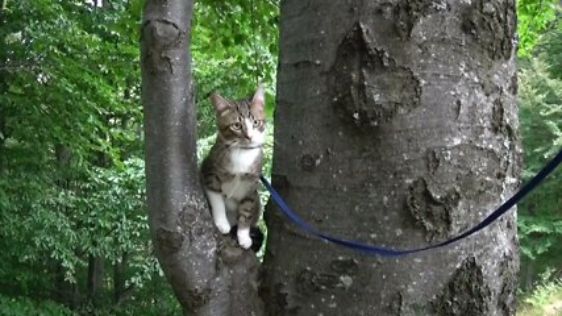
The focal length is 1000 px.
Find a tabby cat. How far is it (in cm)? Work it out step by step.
Position in the image: (236, 165)
Endpoints: (238, 100), (240, 244)
Apparent size = sqrt((240 - 238)^2 + (244 - 100)^2) = 144 px
True size ≈ 28.0 cm
Distance from the camera = focal length * true size / apparent size = 1000 * 28.0 / 144 = 194.4 cm
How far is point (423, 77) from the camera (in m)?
1.48
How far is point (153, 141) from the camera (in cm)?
158.0
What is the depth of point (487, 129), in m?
1.50
